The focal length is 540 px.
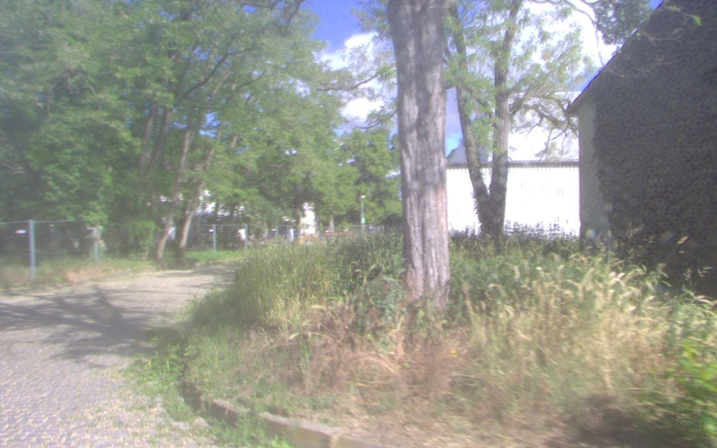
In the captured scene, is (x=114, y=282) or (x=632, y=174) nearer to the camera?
(x=632, y=174)

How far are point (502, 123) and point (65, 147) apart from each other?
1626 centimetres

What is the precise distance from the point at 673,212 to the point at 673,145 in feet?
3.86

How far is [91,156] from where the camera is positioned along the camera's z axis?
65.9ft

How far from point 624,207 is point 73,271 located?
56.8ft

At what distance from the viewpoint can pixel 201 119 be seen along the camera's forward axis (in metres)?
24.4

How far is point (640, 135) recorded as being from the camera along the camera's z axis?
1014 cm

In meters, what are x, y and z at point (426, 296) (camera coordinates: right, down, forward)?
(0.66, 0.67, 5.14)

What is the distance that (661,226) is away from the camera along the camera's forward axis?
962 centimetres

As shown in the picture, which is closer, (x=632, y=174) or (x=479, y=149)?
(x=632, y=174)

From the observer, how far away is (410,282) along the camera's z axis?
5233mm

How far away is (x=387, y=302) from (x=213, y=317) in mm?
3748

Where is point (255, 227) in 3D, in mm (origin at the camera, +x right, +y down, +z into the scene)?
(-6638, 204, 35060)

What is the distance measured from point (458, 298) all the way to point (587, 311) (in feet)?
4.79

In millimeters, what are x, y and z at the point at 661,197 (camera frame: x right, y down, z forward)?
(5537, -465, 9654)

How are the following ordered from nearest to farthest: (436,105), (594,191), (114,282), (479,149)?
(436,105) < (594,191) < (479,149) < (114,282)

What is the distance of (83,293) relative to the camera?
46.6ft

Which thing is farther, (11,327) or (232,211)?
(232,211)

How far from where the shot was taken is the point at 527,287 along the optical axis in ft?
15.8

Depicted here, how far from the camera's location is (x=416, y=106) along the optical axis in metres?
5.06

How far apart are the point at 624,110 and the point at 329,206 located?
45.6m

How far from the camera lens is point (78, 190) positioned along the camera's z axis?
66.0ft

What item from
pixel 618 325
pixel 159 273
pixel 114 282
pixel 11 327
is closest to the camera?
pixel 618 325
